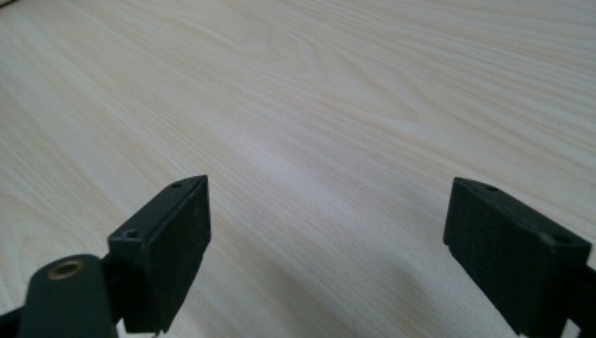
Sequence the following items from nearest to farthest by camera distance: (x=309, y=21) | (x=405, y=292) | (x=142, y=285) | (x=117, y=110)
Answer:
1. (x=142, y=285)
2. (x=405, y=292)
3. (x=117, y=110)
4. (x=309, y=21)

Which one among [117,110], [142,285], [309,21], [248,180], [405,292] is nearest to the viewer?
[142,285]

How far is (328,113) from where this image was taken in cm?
16.9

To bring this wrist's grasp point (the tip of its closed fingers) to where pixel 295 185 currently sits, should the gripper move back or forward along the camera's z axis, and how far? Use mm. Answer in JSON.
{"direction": "forward", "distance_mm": 34}

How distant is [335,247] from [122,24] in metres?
0.23

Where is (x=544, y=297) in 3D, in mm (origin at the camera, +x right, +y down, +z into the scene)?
(49, 26, 60)

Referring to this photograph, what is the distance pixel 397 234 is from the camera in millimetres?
130

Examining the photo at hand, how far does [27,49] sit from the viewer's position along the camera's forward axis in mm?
226

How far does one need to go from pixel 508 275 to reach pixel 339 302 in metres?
0.06

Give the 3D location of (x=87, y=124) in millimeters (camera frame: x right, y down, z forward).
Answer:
(-124, -26, 179)

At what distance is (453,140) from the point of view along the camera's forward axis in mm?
153

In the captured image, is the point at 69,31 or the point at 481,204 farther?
the point at 69,31

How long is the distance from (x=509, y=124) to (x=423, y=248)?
0.09 metres

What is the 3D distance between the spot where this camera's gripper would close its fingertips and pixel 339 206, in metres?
0.03

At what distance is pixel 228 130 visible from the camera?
0.552ft

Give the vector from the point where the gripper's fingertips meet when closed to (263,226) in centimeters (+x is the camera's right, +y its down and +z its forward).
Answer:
(-2.4, 1.9, 2.4)

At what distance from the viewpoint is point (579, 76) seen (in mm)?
169

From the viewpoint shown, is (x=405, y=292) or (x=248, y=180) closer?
(x=405, y=292)

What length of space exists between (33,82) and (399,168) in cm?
24.2

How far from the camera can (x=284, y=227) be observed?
5.35 inches

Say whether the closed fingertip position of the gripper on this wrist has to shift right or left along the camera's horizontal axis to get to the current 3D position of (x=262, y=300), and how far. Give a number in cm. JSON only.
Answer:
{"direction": "left", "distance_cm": 2.3}

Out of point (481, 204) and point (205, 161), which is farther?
point (205, 161)

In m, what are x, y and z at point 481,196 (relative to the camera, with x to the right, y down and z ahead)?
(0.047, 0.007, 0.077)

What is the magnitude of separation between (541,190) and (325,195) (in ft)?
0.32

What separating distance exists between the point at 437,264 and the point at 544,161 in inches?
2.98

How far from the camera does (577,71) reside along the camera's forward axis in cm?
17.1

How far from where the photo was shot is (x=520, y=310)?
0.07 metres
